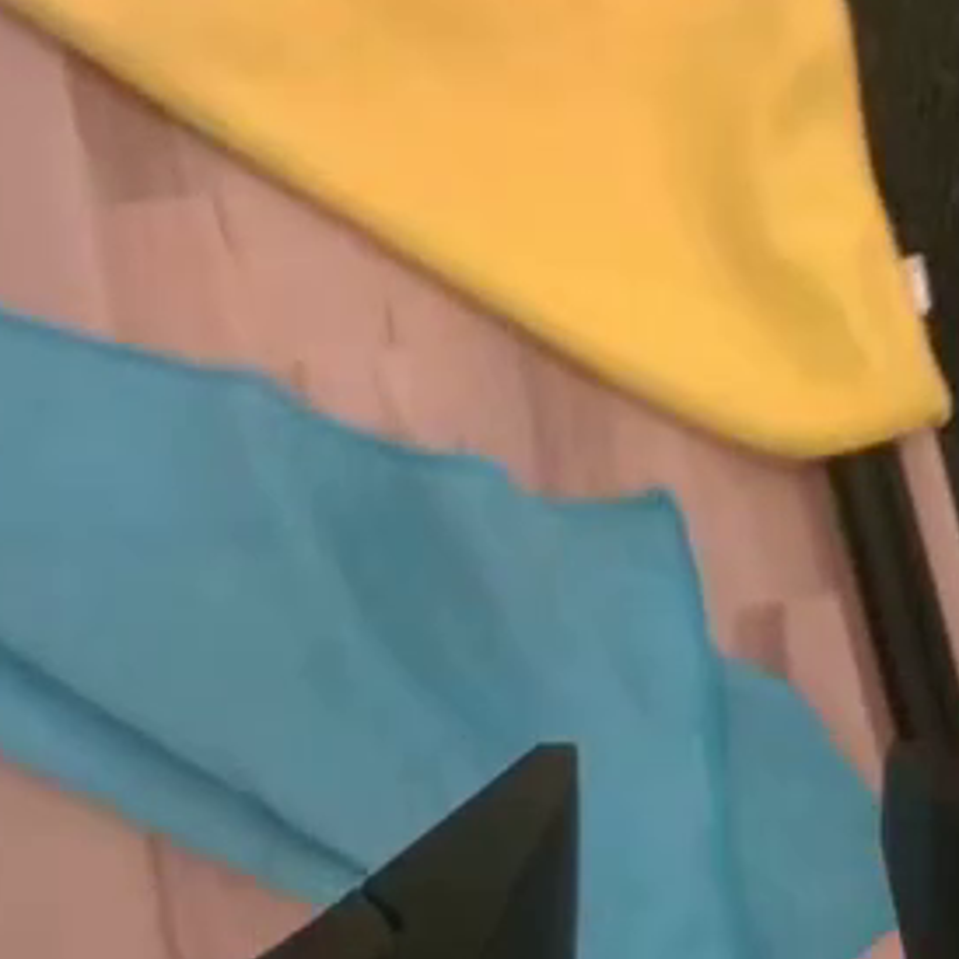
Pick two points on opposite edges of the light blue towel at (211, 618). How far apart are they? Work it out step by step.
Real size ≈ 13.5 cm
Edge pixels: (135, 817), (293, 405)
Size in the image = √((293 - 135)² + (817 - 405)²) = 441 px
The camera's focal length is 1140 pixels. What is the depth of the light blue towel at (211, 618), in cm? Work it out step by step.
Depth = focal length · real size / size in the image = 1140 · 13.5 / 441 = 34.9 cm
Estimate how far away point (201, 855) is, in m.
0.338
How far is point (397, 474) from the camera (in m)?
0.368
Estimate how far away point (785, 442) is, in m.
0.386
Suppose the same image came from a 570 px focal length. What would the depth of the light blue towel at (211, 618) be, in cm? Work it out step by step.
Depth = focal length · real size / size in the image = 570 · 13.5 / 441 = 17.4 cm
